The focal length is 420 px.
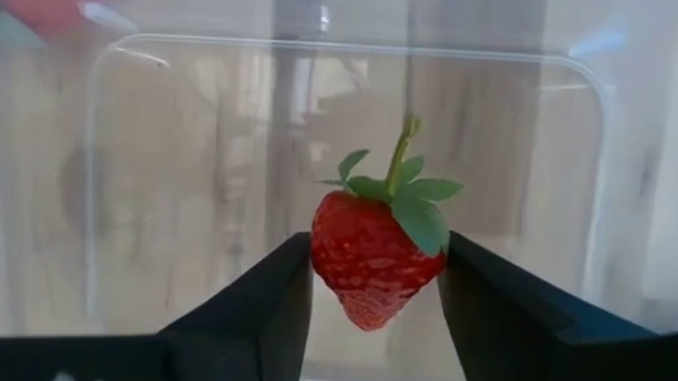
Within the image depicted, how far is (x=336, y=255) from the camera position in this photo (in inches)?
3.61

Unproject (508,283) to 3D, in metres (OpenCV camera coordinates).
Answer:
(0.030, 0.017, 0.075)

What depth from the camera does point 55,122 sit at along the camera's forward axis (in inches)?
5.45

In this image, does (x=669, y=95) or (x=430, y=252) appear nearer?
(x=430, y=252)

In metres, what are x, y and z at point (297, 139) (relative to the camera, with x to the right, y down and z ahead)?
(-0.014, -0.017, 0.138)

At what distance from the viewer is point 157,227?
14.3 centimetres

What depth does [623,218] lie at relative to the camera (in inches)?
5.48

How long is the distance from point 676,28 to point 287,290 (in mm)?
145

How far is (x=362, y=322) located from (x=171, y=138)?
3.39 inches

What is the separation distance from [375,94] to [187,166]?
0.067 meters

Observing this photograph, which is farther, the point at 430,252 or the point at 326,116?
the point at 326,116

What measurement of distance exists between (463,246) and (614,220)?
0.257 feet

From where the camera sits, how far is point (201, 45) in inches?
5.26

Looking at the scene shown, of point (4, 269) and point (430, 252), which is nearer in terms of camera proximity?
point (430, 252)

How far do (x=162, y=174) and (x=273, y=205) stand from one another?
3.9cm

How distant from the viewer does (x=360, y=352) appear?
14.9 cm

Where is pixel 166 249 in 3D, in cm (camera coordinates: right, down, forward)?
(-5.9, 2.0, 14.4)

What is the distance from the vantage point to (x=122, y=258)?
0.145 m

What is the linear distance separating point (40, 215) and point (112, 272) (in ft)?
0.103

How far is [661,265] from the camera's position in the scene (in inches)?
5.57

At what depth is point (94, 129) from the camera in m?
0.138
